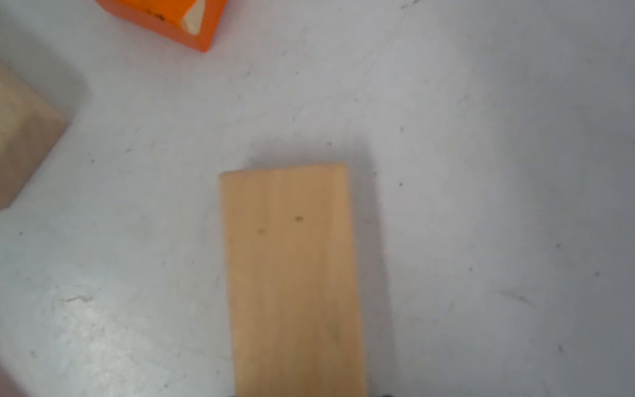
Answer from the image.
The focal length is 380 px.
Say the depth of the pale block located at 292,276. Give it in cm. About 8.2 cm
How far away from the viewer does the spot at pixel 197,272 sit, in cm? About 9.6 cm
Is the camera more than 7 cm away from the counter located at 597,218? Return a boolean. True
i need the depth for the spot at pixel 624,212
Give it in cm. About 10.1 cm
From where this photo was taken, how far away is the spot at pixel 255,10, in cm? About 9.9 cm
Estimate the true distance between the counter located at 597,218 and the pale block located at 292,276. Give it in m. About 0.082 m
